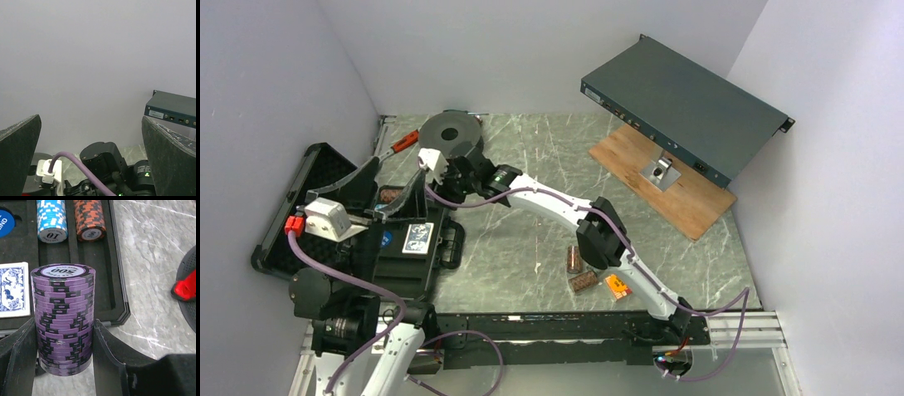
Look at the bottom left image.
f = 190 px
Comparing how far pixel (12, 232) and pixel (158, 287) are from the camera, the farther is pixel (158, 287).
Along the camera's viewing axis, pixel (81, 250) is 27.5 cm out.
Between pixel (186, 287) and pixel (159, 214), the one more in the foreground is pixel (186, 287).
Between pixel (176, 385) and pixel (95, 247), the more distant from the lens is pixel (95, 247).
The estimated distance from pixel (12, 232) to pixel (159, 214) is 25.0 cm.
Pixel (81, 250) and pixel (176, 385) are 25.6 cm apart.
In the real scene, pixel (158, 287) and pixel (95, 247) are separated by 11.9 cm, point to point.
